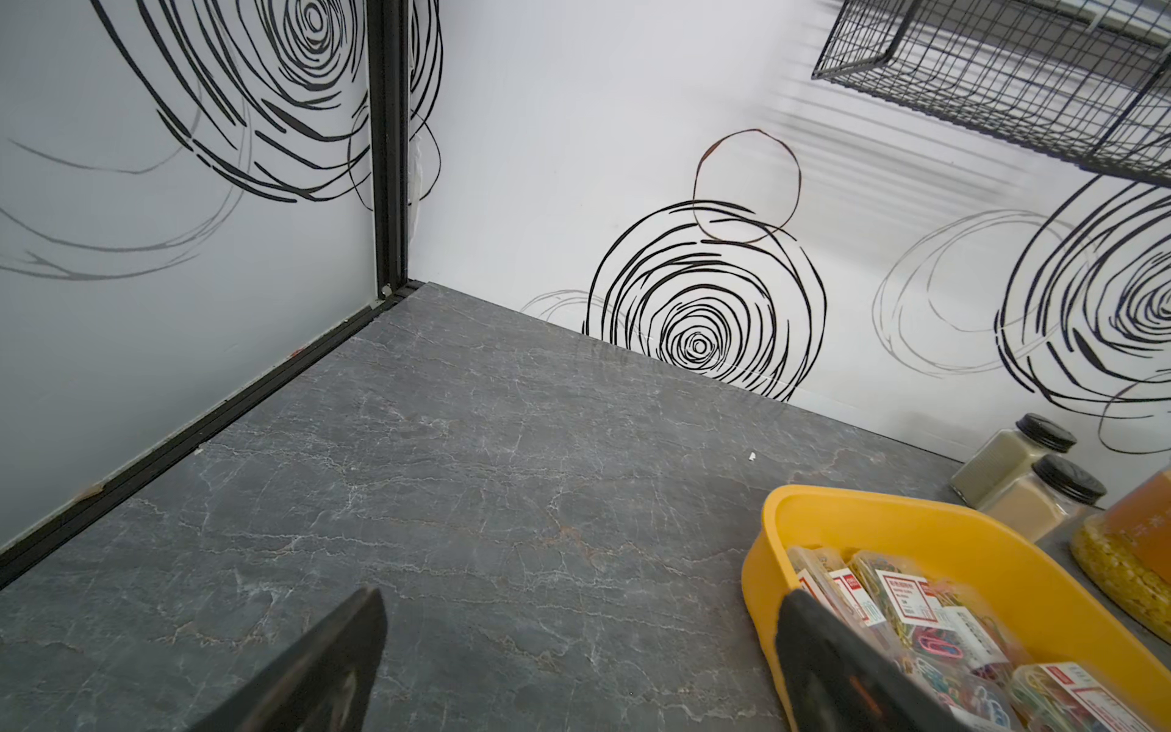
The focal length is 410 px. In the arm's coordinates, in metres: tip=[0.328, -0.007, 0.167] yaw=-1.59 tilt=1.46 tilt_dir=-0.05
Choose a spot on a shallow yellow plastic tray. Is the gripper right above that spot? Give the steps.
Shallow yellow plastic tray: pixel (965, 547)
Where the gripper would land: below the picture
Gap right in the picture ~ 0.363 m
Gap up in the picture ~ 0.157 m
Picture right, in the arm's axes = (cos(yaw), sin(yaw)) = (cos(-1.59), sin(-1.59)) = (-0.019, -1.000)
Picture up, in the arm's axes = (-sin(yaw), cos(yaw)) = (1.000, -0.019)
Move = gap right * picture right + gap up * picture up = 0.363 * (-0.019, -1.000) + 0.157 * (1.000, -0.019) = (0.150, -0.366) m
Goal = tip + move = (0.328, -0.007) + (0.150, -0.366) = (0.478, -0.373) m
Distance to move = sqrt(0.150**2 + (-0.366)**2) = 0.396 m
Lined up (within 0.02 m)? 0.396 >= 0.02, so no
